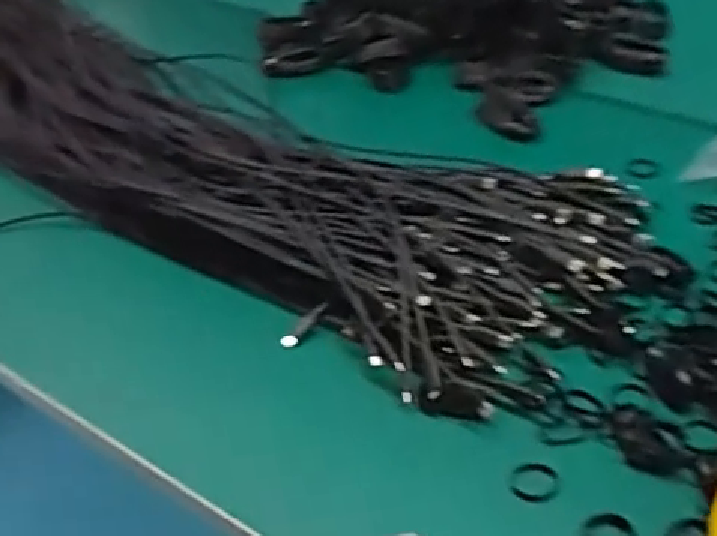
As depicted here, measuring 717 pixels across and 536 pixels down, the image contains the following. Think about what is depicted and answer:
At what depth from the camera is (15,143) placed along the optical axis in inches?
34.13

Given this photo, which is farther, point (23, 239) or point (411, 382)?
point (23, 239)

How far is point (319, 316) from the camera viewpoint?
2.106 ft

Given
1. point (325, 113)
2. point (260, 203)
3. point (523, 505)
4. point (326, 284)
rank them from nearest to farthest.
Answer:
point (523, 505)
point (326, 284)
point (260, 203)
point (325, 113)

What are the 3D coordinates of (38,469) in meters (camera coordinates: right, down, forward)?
(-0.619, 0.390, 1.681)

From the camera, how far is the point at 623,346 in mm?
623

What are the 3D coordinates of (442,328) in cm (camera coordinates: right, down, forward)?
(5.8, 4.2, 61.0)

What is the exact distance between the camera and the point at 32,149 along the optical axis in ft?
2.791

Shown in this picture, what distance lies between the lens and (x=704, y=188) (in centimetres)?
77.4

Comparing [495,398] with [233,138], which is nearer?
[495,398]

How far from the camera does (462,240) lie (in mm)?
669

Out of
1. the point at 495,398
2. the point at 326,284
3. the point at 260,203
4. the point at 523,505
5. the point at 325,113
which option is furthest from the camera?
the point at 325,113

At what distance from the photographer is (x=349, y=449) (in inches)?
23.82

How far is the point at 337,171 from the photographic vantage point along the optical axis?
0.741 metres

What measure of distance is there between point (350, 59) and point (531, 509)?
64.0cm

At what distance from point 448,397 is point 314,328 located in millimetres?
122

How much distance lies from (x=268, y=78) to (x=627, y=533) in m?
0.683

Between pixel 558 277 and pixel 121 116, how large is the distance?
0.450 meters

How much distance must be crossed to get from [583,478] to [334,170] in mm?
336

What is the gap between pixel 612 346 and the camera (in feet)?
2.037

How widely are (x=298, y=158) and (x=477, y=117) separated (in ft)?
0.760

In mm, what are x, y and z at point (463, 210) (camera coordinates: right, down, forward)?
(84, -46, 703)

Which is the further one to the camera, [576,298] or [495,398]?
[576,298]
